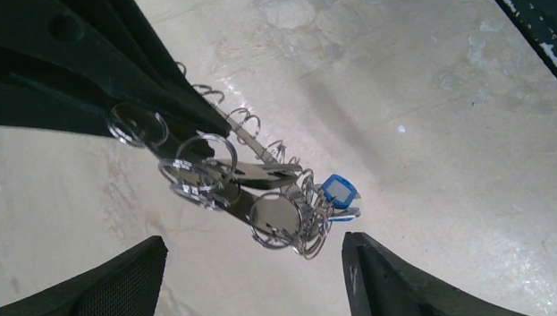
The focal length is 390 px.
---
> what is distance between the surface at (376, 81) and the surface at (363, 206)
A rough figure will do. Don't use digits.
Ninety-eight millimetres.
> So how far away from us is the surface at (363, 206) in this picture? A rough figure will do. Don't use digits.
Three hundred eight millimetres.
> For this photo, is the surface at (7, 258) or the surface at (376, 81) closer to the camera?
The surface at (376, 81).
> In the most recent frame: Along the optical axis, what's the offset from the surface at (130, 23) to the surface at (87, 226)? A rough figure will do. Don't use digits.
Two hundred eighty-six millimetres.
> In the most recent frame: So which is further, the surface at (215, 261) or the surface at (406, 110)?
The surface at (215, 261).
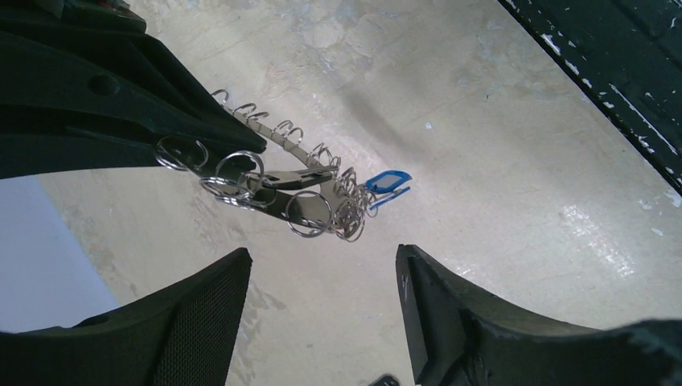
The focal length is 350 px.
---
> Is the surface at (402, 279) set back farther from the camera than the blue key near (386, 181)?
No.
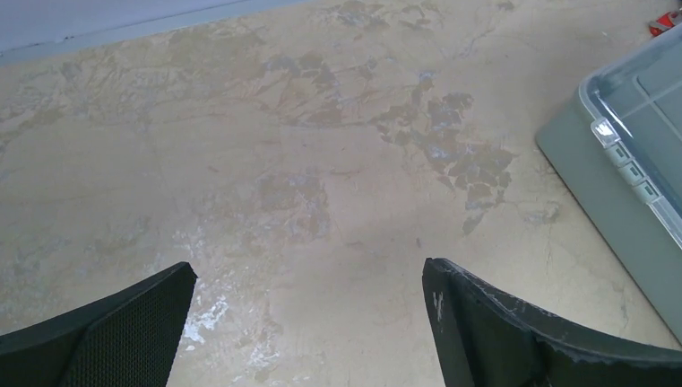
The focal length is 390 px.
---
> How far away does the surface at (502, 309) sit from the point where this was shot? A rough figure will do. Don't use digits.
Ninety-five millimetres.
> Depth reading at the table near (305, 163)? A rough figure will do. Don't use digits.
Four hundred thirty-four millimetres.
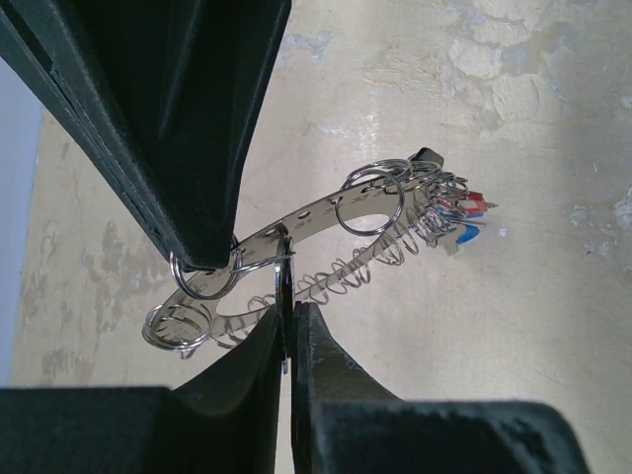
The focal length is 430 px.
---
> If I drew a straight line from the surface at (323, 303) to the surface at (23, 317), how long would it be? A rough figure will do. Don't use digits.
Four hundred fifty-five millimetres.
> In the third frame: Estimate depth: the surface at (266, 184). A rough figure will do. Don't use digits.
Four hundred twenty-three millimetres.
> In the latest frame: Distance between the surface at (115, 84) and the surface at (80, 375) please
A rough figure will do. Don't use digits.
Four hundred ninety-three millimetres.
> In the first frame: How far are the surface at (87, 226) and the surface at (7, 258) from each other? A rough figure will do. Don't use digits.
One hundred seventy-nine millimetres.
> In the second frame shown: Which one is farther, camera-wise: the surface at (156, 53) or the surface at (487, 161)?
The surface at (487, 161).
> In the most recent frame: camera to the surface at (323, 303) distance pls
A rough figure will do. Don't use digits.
Three hundred forty-three millimetres.
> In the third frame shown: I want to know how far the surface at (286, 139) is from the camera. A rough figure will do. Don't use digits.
Four hundred thirty-nine millimetres.
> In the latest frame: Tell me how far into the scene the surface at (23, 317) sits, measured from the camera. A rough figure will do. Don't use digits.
Five hundred sixty millimetres.
